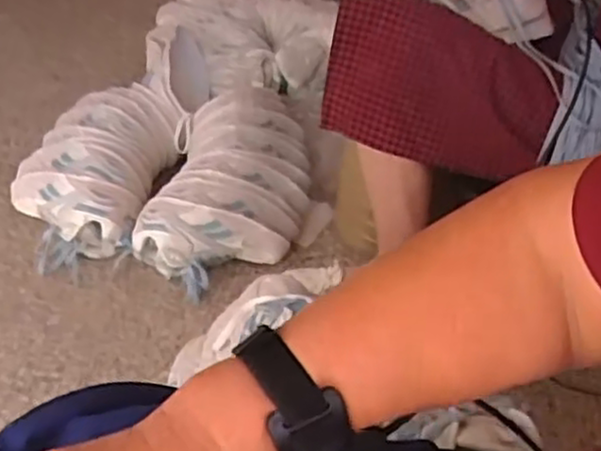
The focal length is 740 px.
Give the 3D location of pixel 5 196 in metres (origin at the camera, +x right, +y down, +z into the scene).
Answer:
(-0.497, -0.048, 1.261)

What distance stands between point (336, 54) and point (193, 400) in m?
0.639

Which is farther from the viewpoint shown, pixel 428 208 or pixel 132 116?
pixel 132 116

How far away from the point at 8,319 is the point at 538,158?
753 millimetres

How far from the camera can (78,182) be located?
110.1cm

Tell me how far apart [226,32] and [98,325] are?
26.48 inches

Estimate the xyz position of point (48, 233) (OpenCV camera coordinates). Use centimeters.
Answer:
(-38.4, 1.2, 114.1)

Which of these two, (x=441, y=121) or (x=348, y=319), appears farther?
(x=441, y=121)

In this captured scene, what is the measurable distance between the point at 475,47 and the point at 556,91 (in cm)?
10.7

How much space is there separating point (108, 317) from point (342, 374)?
80.1 cm

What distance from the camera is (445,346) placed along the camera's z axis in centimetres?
33.7

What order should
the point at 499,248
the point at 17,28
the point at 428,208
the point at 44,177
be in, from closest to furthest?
the point at 499,248 < the point at 428,208 < the point at 44,177 < the point at 17,28

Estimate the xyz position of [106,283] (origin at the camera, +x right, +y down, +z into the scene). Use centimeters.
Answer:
(-29.4, 8.8, 112.9)

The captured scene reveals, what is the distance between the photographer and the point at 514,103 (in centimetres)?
87.2

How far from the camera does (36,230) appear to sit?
1.200m

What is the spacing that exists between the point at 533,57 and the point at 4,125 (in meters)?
1.016

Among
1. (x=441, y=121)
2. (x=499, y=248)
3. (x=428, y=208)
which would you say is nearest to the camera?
(x=499, y=248)

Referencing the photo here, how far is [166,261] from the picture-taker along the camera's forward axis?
1.094 metres

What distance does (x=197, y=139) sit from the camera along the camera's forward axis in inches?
48.45

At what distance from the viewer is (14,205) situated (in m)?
1.228

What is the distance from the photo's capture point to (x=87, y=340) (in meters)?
1.048

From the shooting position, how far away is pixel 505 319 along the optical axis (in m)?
0.334

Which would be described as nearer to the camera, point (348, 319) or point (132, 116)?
point (348, 319)
